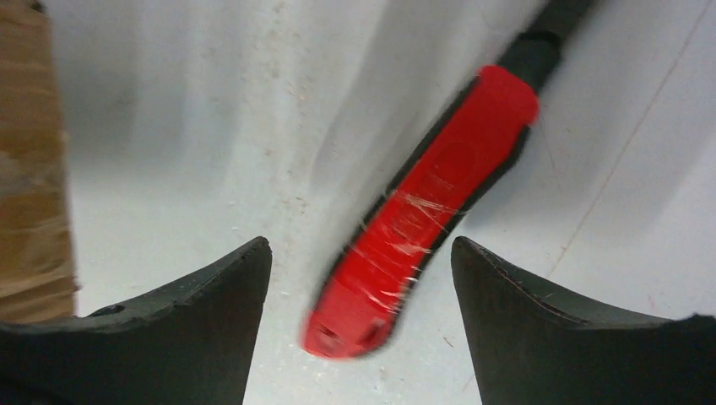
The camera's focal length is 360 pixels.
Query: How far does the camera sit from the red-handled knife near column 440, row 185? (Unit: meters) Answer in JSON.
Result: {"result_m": 0.129}
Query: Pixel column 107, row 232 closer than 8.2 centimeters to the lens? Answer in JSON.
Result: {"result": false}
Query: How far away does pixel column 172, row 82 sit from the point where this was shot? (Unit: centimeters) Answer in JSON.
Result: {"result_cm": 17.5}
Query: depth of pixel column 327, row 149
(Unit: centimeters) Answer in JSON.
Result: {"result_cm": 16.6}
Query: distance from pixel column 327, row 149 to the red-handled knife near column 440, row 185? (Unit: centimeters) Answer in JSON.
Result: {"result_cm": 5.9}
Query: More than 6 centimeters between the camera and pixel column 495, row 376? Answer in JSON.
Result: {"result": true}
